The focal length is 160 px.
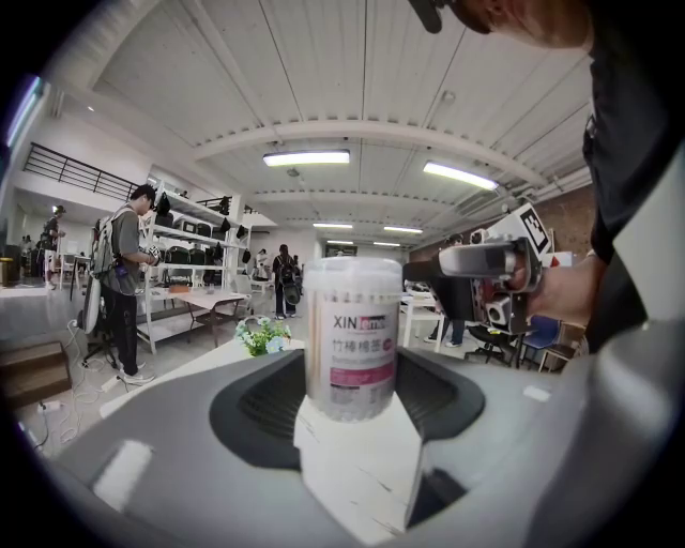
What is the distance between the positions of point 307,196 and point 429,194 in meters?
2.746

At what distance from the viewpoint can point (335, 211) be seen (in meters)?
4.507

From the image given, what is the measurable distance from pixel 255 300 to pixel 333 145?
9.741ft

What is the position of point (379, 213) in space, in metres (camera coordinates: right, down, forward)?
(1.044, -1.671, 4.400)

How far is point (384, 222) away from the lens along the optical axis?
16.589ft

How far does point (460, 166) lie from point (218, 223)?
165.77 inches

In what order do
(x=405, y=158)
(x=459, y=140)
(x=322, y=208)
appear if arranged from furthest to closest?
1. (x=322, y=208)
2. (x=405, y=158)
3. (x=459, y=140)

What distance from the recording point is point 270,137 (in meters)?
1.550

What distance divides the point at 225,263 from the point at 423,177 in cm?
433.3

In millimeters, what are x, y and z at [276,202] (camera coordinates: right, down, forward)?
(-1799, -1868, 3978)

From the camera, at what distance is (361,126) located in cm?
144.6

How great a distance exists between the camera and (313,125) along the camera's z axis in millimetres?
1476

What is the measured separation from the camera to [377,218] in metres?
4.860

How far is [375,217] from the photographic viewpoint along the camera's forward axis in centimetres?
476.5

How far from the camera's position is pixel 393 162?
2.186 m

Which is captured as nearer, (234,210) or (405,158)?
(405,158)

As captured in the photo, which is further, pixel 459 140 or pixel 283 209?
pixel 283 209

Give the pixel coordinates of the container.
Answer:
(351, 336)
